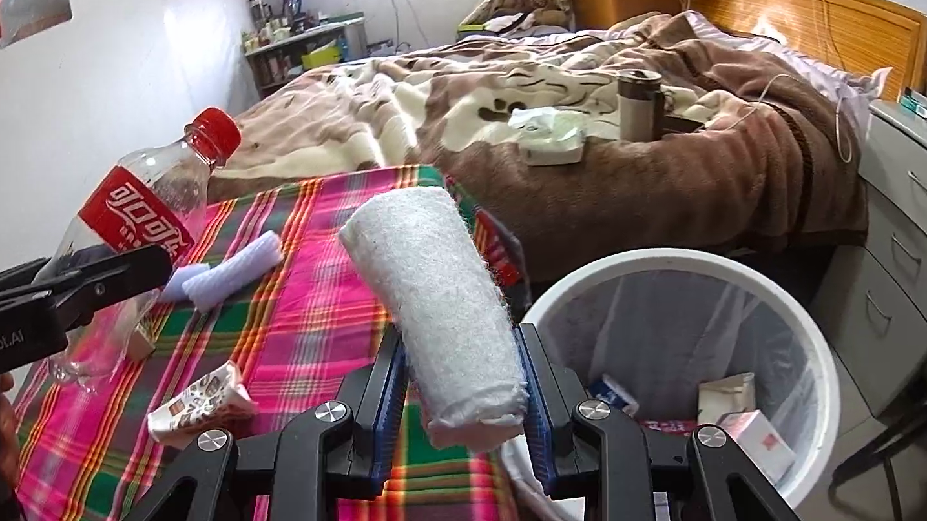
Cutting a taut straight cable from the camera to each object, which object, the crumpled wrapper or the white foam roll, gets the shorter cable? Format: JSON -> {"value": "the white foam roll"}
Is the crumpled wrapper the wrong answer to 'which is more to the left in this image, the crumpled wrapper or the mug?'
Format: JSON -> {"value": "no"}
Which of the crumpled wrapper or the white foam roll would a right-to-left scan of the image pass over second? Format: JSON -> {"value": "the crumpled wrapper"}
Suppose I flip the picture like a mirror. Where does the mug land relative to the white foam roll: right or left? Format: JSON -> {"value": "left"}
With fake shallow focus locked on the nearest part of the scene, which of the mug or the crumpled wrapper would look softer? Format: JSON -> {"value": "the mug"}
